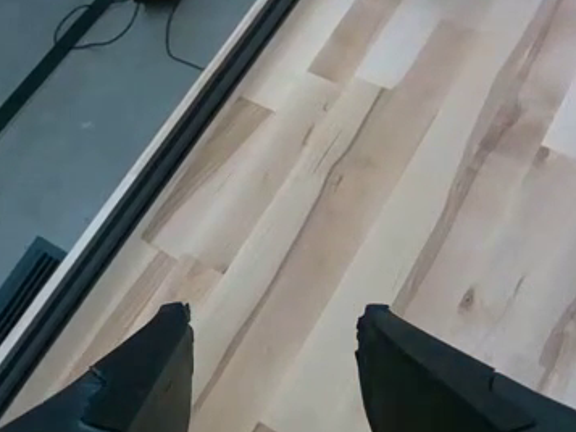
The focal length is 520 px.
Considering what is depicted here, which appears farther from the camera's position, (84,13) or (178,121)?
(84,13)

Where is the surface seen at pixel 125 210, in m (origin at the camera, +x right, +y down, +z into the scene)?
(-0.150, -0.005, 0.466)

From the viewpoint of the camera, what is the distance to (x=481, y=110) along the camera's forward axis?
19.38 inches

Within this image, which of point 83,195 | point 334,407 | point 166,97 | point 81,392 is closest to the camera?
point 81,392

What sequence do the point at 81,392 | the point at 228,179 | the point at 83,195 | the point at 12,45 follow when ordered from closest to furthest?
the point at 81,392
the point at 228,179
the point at 83,195
the point at 12,45

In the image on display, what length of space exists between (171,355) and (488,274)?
392 millimetres

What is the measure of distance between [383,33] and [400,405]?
0.505 metres

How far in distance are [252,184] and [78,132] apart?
4.102 ft

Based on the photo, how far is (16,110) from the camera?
1610 millimetres

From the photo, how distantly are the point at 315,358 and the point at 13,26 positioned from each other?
1.852 metres

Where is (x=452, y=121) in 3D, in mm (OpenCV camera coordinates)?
(145, -84, 490)

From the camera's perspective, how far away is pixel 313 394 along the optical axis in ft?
1.311

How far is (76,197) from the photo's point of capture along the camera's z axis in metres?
1.454

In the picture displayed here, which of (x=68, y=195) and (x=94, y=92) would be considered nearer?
(x=68, y=195)

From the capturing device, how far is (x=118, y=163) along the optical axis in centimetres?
148.6

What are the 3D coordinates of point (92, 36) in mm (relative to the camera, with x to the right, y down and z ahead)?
(-655, -603, 1705)

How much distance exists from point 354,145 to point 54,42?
158.4cm

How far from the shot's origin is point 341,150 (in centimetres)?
48.6

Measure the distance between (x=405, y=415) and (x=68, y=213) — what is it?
149.6 cm

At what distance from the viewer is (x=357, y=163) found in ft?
1.573

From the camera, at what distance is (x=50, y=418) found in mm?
58

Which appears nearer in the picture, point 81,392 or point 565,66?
point 81,392

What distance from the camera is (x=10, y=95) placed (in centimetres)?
163.4
